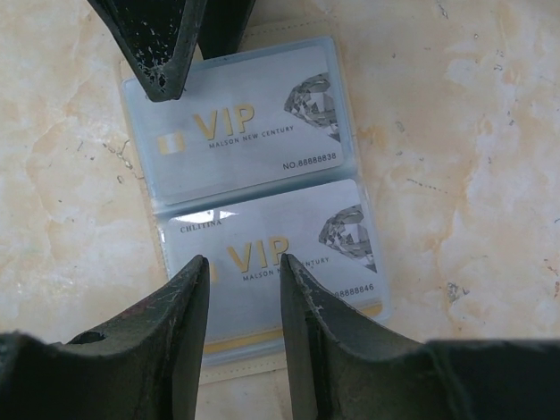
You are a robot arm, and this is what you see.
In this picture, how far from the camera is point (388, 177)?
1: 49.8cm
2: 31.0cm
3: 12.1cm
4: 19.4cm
4

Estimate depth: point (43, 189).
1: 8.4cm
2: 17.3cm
2

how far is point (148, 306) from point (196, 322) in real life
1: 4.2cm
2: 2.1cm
2

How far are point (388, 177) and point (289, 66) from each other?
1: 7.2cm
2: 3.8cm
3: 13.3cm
1

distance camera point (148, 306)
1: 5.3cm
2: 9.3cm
2

